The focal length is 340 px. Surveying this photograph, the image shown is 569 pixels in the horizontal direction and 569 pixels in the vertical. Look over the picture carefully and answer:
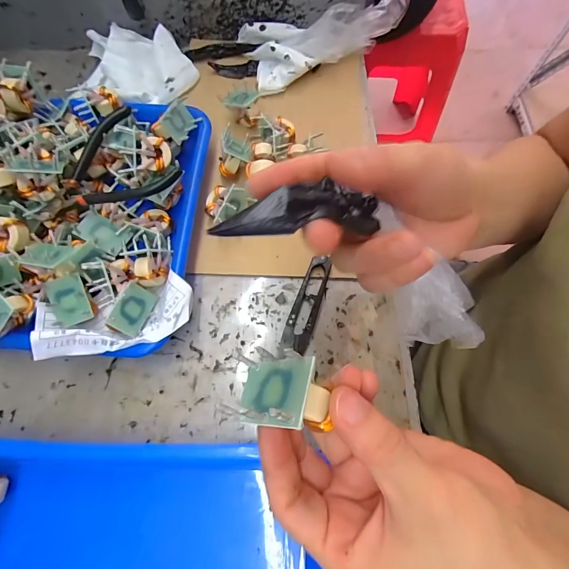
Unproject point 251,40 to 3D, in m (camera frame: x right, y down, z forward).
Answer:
(-0.037, -0.279, 0.385)

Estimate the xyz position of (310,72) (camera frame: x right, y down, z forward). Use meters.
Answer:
(0.029, -0.238, 0.379)

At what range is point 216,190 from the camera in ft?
1.033

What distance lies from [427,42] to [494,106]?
2.181 ft

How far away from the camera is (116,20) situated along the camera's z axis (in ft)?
1.237

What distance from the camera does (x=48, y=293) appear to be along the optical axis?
0.265 meters

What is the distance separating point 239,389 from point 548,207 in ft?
0.867

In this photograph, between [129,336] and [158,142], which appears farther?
[158,142]

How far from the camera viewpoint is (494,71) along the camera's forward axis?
1.270 m

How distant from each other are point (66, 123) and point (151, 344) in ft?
0.789

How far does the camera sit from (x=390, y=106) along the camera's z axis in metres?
1.229

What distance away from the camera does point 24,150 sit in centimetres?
28.4

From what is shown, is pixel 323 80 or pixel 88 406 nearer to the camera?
pixel 88 406

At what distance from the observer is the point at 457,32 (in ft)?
2.487

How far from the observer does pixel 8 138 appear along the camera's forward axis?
282 mm

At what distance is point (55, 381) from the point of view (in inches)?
10.93

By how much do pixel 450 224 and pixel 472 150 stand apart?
1.258 m

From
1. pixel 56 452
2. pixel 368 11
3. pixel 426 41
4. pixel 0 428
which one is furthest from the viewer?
pixel 426 41

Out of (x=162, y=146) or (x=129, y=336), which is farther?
(x=162, y=146)

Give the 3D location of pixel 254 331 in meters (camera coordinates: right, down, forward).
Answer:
(-0.026, 0.041, 0.292)

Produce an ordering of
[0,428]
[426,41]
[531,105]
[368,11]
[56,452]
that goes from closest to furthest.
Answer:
[56,452] → [0,428] → [368,11] → [426,41] → [531,105]

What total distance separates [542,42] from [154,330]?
1761 millimetres

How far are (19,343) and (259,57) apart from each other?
371mm
